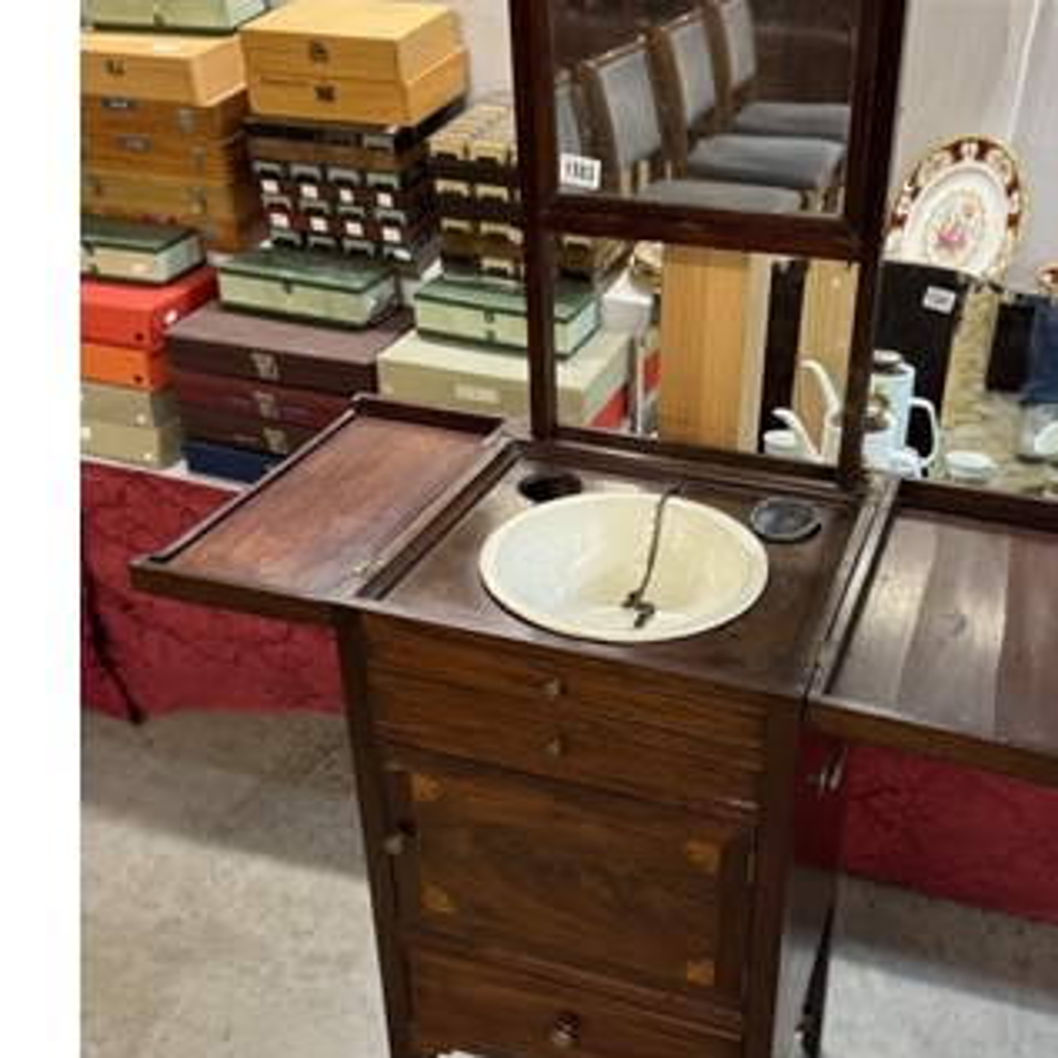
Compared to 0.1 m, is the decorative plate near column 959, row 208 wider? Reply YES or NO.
YES

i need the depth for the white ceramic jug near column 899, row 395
about 2.85 m

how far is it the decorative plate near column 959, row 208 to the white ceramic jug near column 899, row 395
about 0.48 m

